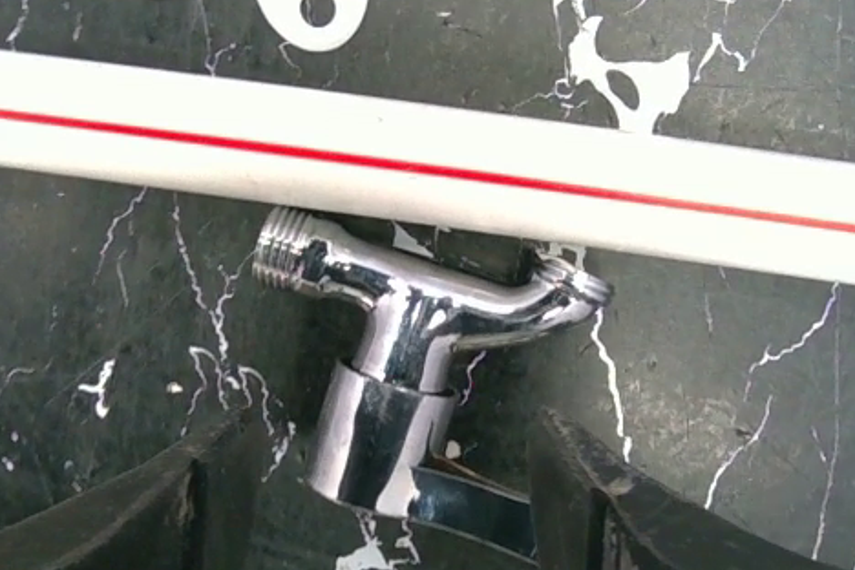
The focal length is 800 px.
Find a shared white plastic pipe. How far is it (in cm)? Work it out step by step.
Position in the image: (686, 200)
Opposite edges: (424, 222), (439, 108)
Span in the image = √((439 − 424)² + (222 − 108)²) = 115 px
Real span ≈ 2.3 cm
Distance from the camera = focal length × real span ÷ span in the image = 800 × 2.3 ÷ 115 = 16.0 cm
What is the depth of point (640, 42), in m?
0.172
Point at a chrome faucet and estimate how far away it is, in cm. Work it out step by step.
Position in the image: (439, 313)
Opposite edges: (366, 509), (435, 265)
Span in the image = √((435 − 366)² + (509 − 265)²) = 254 px
Real span ≈ 5.5 cm
Distance from the camera = focal length × real span ÷ span in the image = 800 × 5.5 ÷ 254 = 17.3 cm
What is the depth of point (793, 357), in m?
0.186
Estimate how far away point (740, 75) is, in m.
0.172
